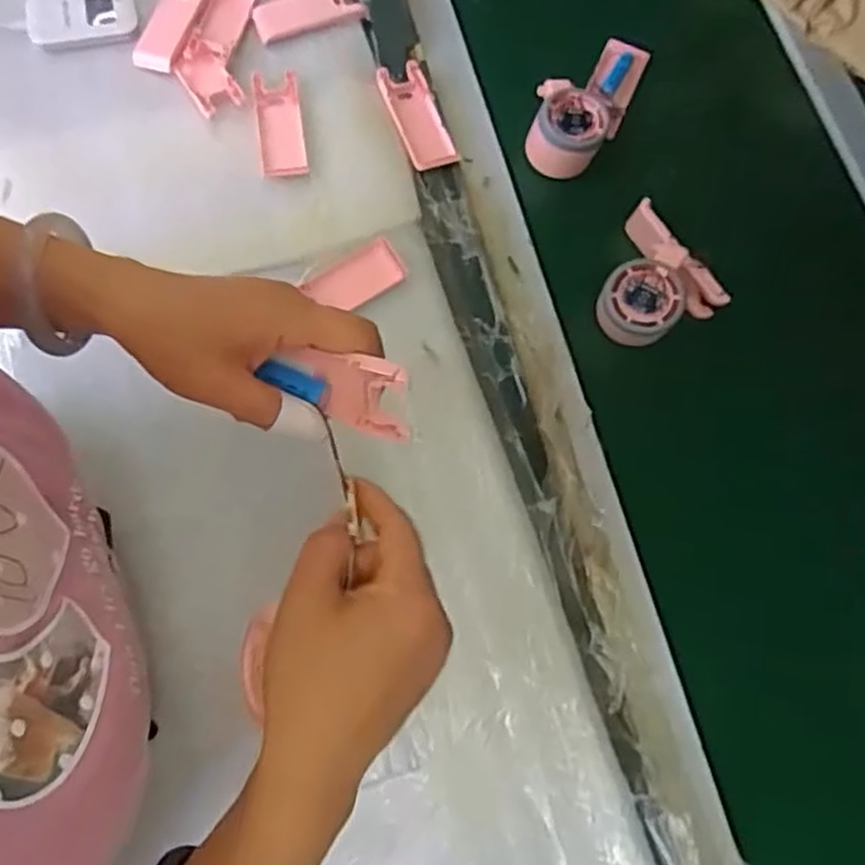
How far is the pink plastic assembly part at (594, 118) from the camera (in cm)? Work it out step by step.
Edge pixels: (613, 38), (549, 178)
Physical size ≈ 13.5 cm
Size in pixels = √((613 - 549)² + (178 - 38)²) = 154 px
Focal length ≈ 750 px
Depth = focal length · physical size / size in pixels = 750 · 13.5 / 154 = 65.7 cm
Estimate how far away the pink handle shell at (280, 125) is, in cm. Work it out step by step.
Edge pixels: (259, 74), (272, 178)
Physical size ≈ 8.9 cm
Size in pixels = √((272 - 259)² + (178 - 74)²) = 105 px
Depth = focal length · physical size / size in pixels = 750 · 8.9 / 105 = 63.6 cm
